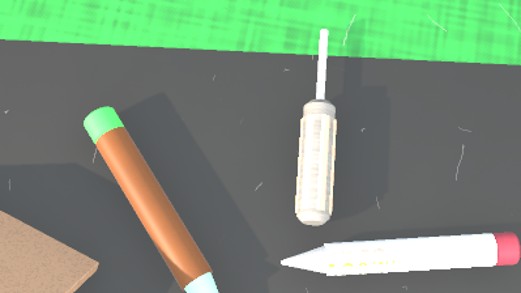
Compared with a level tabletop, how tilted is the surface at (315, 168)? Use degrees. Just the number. 7
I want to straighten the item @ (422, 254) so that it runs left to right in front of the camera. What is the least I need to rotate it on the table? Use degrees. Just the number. 3
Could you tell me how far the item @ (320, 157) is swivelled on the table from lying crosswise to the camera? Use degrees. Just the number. 85
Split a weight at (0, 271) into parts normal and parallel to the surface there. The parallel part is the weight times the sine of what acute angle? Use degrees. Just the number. 48
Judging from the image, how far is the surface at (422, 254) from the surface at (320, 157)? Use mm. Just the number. 70
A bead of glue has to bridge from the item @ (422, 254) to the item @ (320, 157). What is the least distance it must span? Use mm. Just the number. 10
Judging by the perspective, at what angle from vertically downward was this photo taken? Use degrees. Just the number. 19
